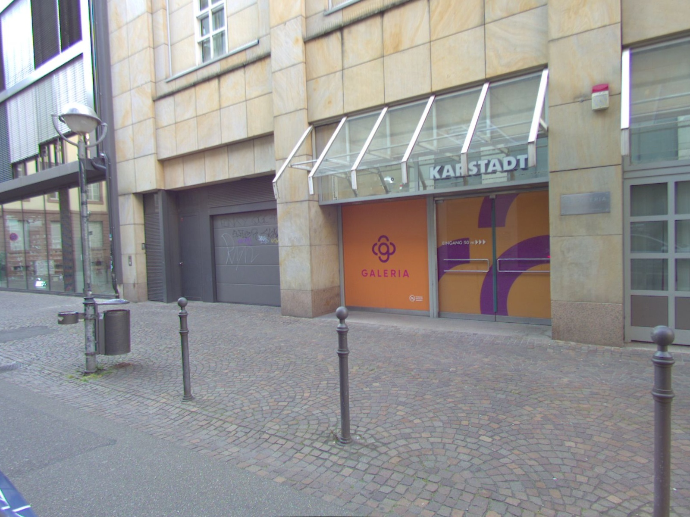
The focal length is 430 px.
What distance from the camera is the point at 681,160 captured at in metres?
5.66

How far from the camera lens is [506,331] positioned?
742cm

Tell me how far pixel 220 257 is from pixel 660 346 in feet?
30.6

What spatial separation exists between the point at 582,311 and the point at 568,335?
0.38 metres

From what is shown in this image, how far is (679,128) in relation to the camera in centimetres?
564

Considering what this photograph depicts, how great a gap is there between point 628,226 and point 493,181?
1943 mm

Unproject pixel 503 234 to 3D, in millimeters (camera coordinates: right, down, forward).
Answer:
(2754, -405, 7601)

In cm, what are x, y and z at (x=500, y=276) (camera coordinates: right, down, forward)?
(270, 31, 763)

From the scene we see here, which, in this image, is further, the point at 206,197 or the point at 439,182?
the point at 206,197

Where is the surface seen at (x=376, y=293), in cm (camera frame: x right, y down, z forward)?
(65, 72, 904)

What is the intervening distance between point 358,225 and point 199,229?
4855 millimetres

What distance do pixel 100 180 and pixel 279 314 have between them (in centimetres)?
890

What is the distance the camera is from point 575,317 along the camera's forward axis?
6.11 meters

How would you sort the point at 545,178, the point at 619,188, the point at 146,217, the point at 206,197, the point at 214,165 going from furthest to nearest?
the point at 146,217
the point at 206,197
the point at 214,165
the point at 545,178
the point at 619,188

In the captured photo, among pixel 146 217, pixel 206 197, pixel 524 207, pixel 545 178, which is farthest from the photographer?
pixel 146 217

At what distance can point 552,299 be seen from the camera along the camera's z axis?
7.24 m

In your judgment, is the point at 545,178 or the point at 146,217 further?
the point at 146,217

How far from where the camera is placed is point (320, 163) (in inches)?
344

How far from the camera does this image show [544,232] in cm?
722

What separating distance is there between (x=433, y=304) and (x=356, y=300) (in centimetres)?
175

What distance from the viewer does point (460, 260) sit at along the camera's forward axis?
26.4ft

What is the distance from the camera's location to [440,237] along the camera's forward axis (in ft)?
26.9
